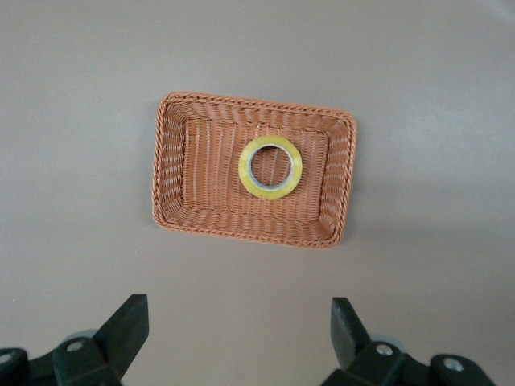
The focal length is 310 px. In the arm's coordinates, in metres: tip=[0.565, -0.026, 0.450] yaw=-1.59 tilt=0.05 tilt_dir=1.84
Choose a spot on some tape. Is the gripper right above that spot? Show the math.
Tape: pixel (261, 190)
Spot straight below the gripper: (265, 205)
Gap right in the image ≈ -0.004 m
Gap up in the image ≈ 0.032 m
Image right, in the arm's axes = (cos(yaw), sin(yaw)) = (cos(-1.59), sin(-1.59)) = (-0.019, -1.000)
Image up, in the arm's axes = (-sin(yaw), cos(yaw)) = (1.000, -0.019)
Move = gap right * image right + gap up * image up = -0.004 * (-0.019, -1.000) + 0.032 * (1.000, -0.019) = (0.032, 0.003) m
New position = tip + move = (0.565, -0.026) + (0.032, 0.003) = (0.597, -0.023) m
Distance to move = sqrt(0.032^2 + 0.003^2) = 0.032 m
Lined up (within 0.02 m)? 0.032 >= 0.02, so no
